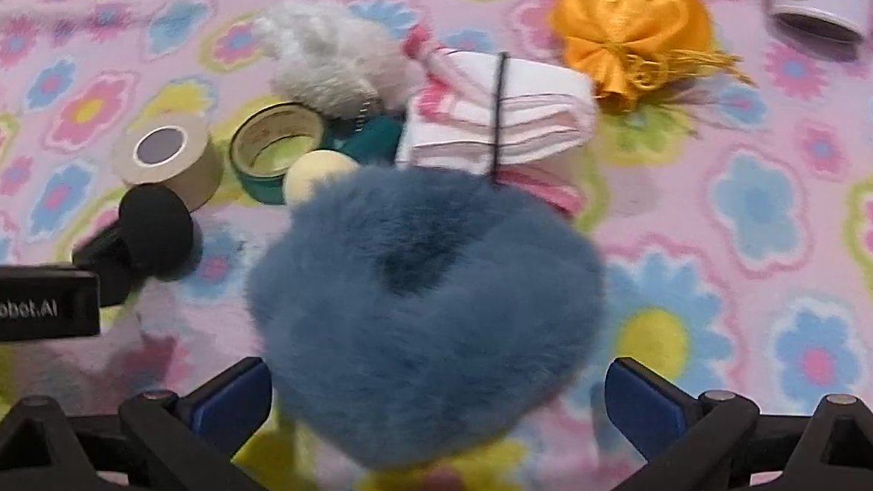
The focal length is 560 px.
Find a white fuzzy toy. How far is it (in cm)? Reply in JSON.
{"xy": [331, 57], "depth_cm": 22.7}
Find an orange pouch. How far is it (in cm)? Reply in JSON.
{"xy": [635, 31], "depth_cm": 23.3}
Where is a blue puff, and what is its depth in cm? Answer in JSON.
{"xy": [424, 311], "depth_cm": 14.7}
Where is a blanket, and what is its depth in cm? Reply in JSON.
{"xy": [766, 214], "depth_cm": 20.8}
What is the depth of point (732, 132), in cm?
23.5
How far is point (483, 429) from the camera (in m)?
0.141
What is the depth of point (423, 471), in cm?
16.5
